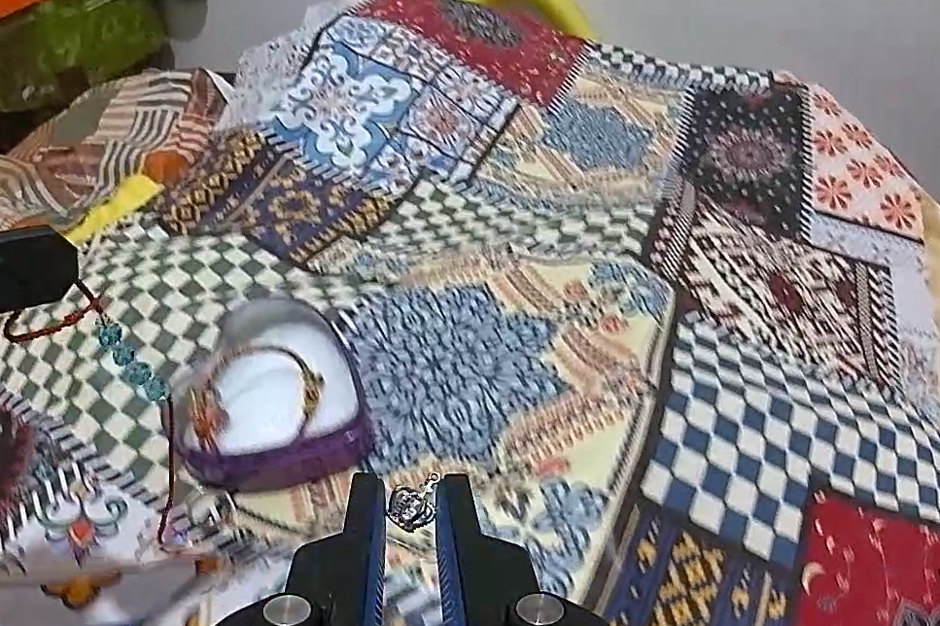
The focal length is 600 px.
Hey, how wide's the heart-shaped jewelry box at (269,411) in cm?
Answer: ~9.4 centimetres
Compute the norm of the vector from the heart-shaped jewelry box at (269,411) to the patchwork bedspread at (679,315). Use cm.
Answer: ~23.3 centimetres
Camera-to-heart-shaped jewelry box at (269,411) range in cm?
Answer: ~28.5 centimetres
